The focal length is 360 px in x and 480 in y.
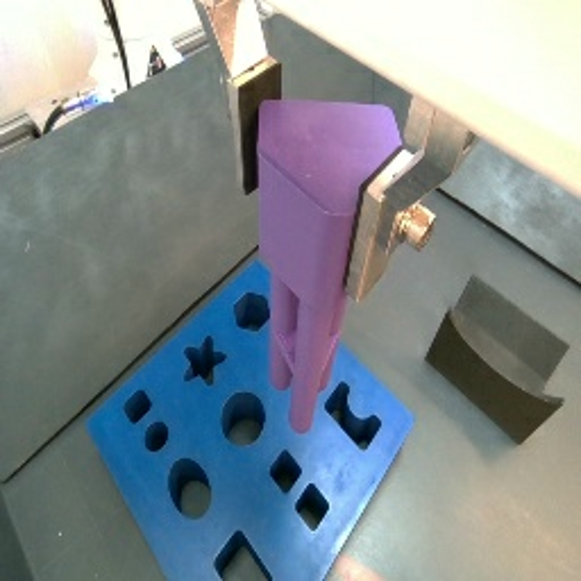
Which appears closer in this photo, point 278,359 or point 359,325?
point 278,359

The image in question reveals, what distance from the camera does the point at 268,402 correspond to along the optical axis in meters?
0.352

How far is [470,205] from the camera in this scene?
0.562 m

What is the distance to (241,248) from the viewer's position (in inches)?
19.64

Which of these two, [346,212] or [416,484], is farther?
[416,484]

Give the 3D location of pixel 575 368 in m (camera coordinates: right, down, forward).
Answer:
(0.358, 0.070, 0.432)

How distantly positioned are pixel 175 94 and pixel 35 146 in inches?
6.42

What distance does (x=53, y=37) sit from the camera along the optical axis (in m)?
0.532

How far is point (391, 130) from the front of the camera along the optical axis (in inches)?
5.57

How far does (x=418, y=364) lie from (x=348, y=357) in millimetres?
111

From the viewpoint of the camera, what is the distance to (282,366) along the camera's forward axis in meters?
0.238

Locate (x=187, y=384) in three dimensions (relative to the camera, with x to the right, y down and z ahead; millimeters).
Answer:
(-98, 70, 361)

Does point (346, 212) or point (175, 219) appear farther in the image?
point (175, 219)

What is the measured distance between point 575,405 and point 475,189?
0.268 meters

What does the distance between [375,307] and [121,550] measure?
1.153 feet

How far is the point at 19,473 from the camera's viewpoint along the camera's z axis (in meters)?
0.364

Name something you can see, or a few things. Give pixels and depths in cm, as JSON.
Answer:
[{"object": "blue board", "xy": [160, 466], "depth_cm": 32.1}]

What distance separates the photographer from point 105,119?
39.0cm
